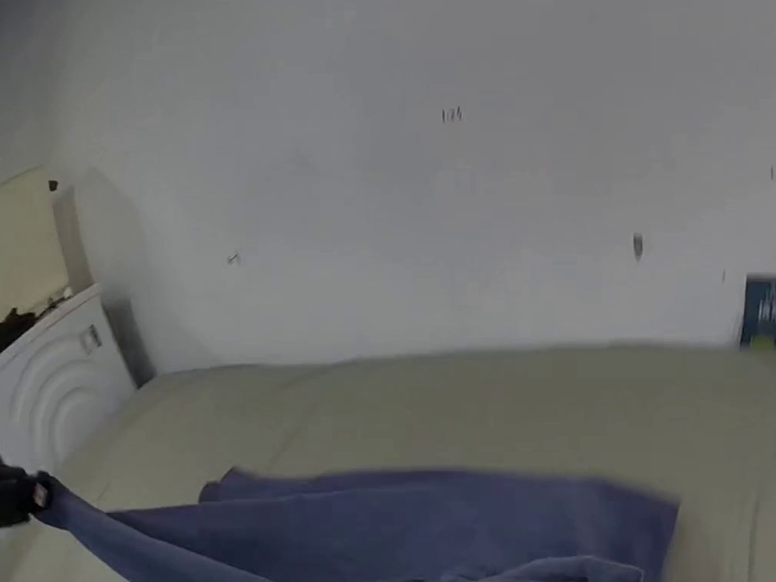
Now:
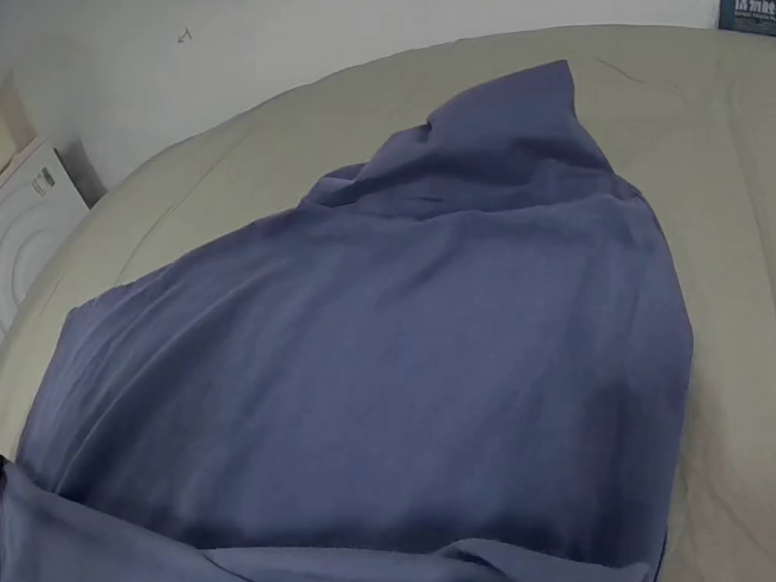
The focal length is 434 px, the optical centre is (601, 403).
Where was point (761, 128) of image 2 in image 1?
out of view
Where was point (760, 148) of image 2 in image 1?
out of view
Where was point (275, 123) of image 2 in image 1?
[325, 428]
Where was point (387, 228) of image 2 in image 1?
out of view
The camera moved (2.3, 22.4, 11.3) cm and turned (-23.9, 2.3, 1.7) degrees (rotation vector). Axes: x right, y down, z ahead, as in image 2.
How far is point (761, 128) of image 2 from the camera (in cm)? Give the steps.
Match in image 1: out of view, so can't triangulate
Depth by eye ≈ 28.1 cm
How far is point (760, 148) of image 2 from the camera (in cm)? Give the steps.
Match in image 1: out of view, so can't triangulate
Depth by eye ≈ 26.2 cm
